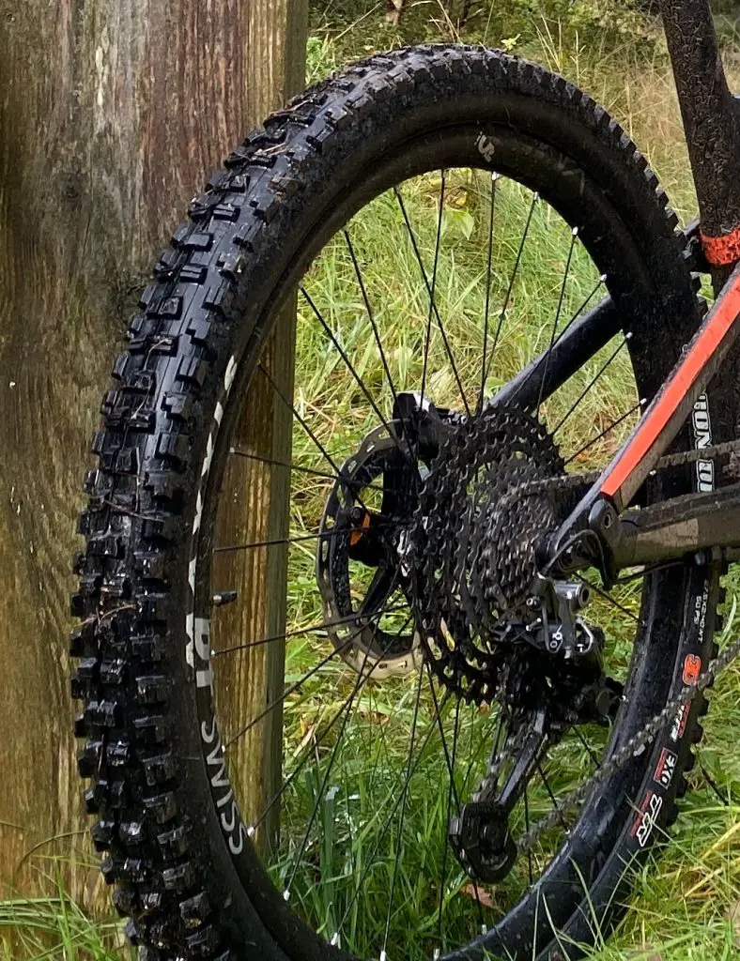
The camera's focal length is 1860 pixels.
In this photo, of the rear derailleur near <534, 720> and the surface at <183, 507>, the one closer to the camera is the surface at <183, 507>.
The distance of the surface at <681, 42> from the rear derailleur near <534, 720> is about 1.7 feet.
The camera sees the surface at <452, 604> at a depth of 4.1 feet.
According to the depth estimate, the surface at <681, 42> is 4.4 feet from the camera.
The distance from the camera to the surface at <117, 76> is 4.0 feet.
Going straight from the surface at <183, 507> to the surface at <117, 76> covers 1.0 feet.
